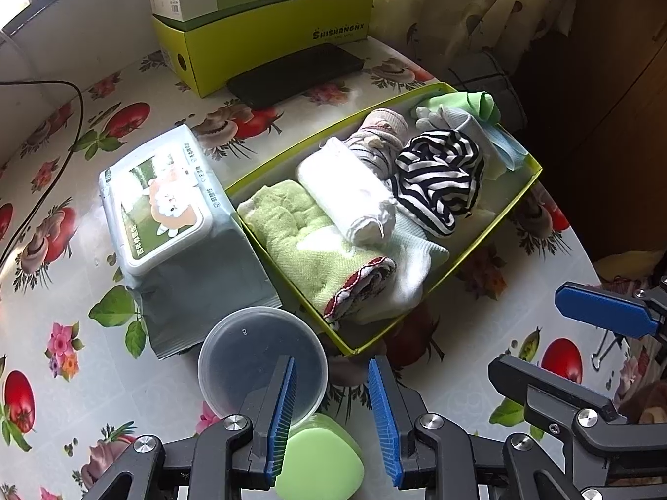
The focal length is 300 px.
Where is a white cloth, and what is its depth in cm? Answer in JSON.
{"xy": [341, 184], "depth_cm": 19.8}
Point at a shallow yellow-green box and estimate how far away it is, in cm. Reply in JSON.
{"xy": [206, 55], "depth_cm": 23.9}
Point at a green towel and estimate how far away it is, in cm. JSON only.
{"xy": [335, 273], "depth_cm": 17.4}
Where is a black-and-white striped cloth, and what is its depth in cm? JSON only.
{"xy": [436, 180], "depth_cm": 20.7}
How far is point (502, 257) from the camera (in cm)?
25.1
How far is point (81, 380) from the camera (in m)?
0.189
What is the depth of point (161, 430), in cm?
18.8
